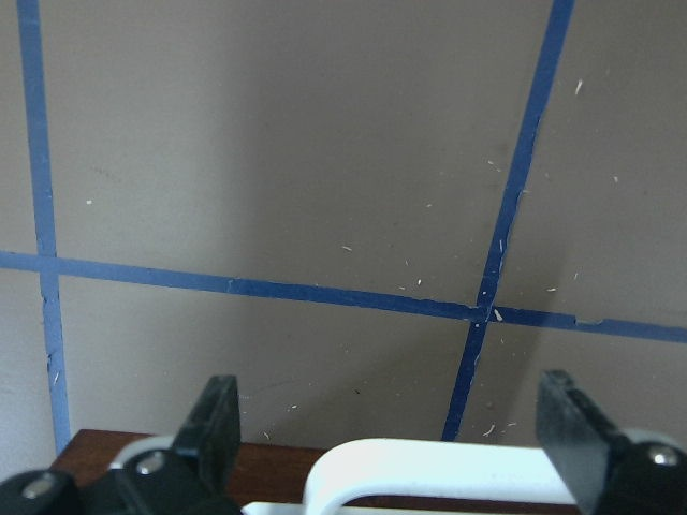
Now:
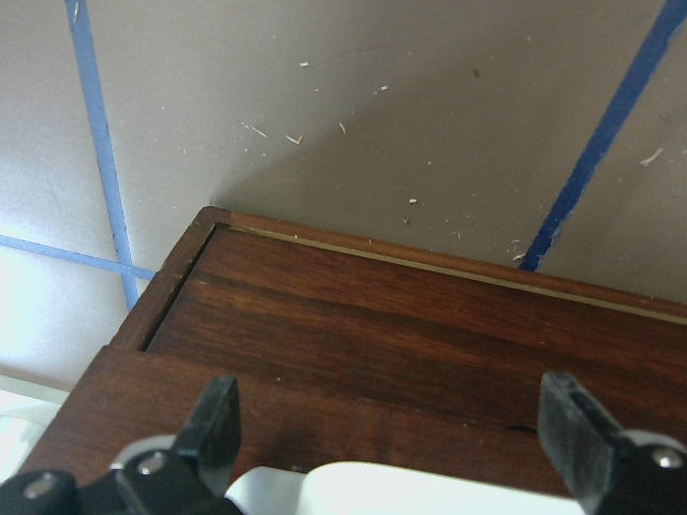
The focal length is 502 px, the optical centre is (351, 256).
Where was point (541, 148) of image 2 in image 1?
[414, 434]
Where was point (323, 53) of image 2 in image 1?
[247, 390]
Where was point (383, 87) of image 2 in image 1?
[294, 407]
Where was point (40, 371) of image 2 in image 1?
out of view
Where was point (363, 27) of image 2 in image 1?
[274, 372]
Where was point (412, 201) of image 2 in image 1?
hidden
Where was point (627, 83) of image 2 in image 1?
[458, 389]
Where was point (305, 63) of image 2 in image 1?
hidden
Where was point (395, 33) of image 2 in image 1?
[297, 374]
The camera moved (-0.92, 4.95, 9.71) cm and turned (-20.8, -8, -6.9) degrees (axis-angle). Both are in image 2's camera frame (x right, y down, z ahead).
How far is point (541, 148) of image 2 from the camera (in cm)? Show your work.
In image 1: (414, 434)
Lens distortion: small
Corrected for the turn = (414, 434) rotated by (20.8, 8, 6.9) degrees = (471, 257)
Parallax in y = 257 - 148 = 109 px
Pixels from centre = 257 - 256 = 1 px
Depth = (focal length * move down - pixels from centre * move ahead) / parallax = (502 * 4.95 - 1 * 9.71) / 109 = (2484.9 - 9.71) / 109 = 2475.19 / 109 = 22.7 cm
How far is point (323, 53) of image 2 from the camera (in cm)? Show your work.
In image 1: (247, 390)
Lens distortion: small
Corrected for the turn = (247, 390) rotated by (20.8, 8, 6.9) degrees = (317, 195)
Parallax in y = 195 - 53 = 142 px
Pixels from centre = 195 - 256 = -61 px
Depth = (focal length * move down - pixels from centre * move ahead) / parallax = (502 * 4.95 - (-61) * 9.71) / 142 = (2484.9 - (-592.31)) / 142 = 3077.21 / 142 = 21.7 cm
